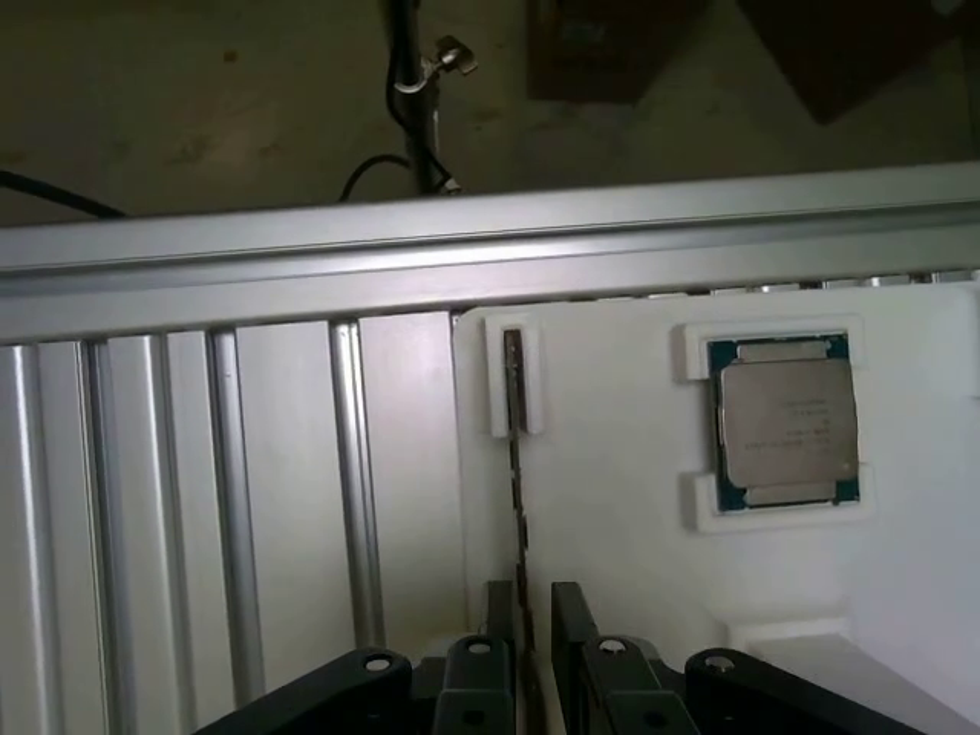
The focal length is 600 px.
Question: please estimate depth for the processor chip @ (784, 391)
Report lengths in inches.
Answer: 7.3 inches

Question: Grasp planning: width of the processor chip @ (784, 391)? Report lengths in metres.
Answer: 0.044 metres

